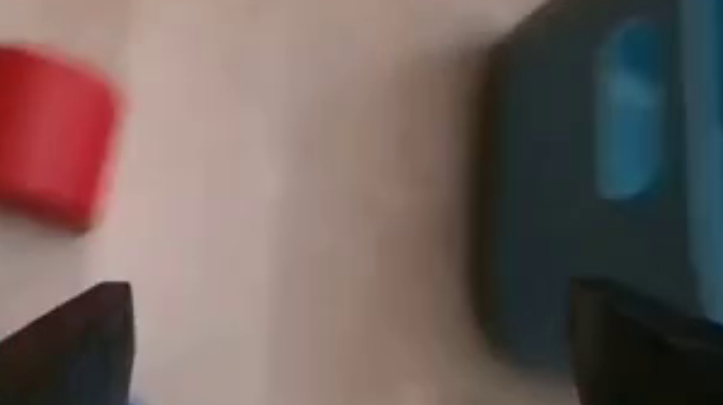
Distance between the spot at pixel (430, 350) and the red block at (23, 134) please
Answer in a sentence.
Between the spot at pixel (430, 350) and the red block at (23, 134), the distance is 13.0 centimeters.

I need the actual distance from the spot at pixel (57, 321) to the spot at pixel (425, 10), not the on-screen one. Answer in a sentence.
The distance separating the spot at pixel (57, 321) and the spot at pixel (425, 10) is roughly 19.1 centimeters.

What's the as-the-crow-flies distance from the spot at pixel (57, 297) to the spot at pixel (634, 265)? Answer in a sentence.
The 3D distance between the spot at pixel (57, 297) and the spot at pixel (634, 265) comes to 12.8 centimeters.

depth from camera for the red block at (23, 134)
Answer in a sentence.
By my estimate, the red block at (23, 134) is 14.4 centimeters from the camera.

Between the spot at pixel (425, 10) and the spot at pixel (602, 8), which is at greater depth? Answer in a sentence.
For the spot at pixel (425, 10) versus the spot at pixel (602, 8), the deeper object is the spot at pixel (425, 10).

Check whether the spot at pixel (430, 350) lies at a greater depth than the spot at pixel (57, 297). Return a boolean.
True

Compare the depth of the spot at pixel (634, 265) and the spot at pixel (1, 187). Which is farther? Answer in a sentence.
Given the spot at pixel (634, 265) and the spot at pixel (1, 187), the farther one from the lens is the spot at pixel (634, 265).

